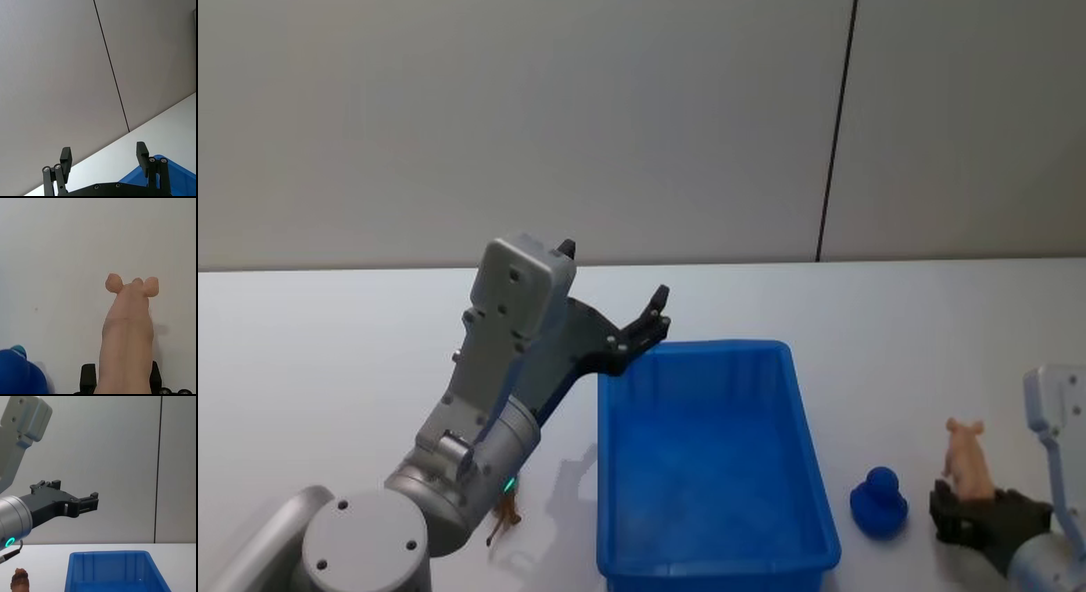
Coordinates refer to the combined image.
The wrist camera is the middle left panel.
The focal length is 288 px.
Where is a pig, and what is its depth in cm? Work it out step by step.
Pixel: (126, 344)
Opposite edges: (100, 351), (152, 354)
Size in pixels = sqrt((152 - 100)^2 + (354 - 351)^2) = 52 px
True size: about 2.9 cm
Depth = focal length * true size / size in pixels = 288 * 2.9 / 52 = 16.1 cm
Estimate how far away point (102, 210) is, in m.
0.297
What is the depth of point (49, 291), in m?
0.241
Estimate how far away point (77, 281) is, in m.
0.246
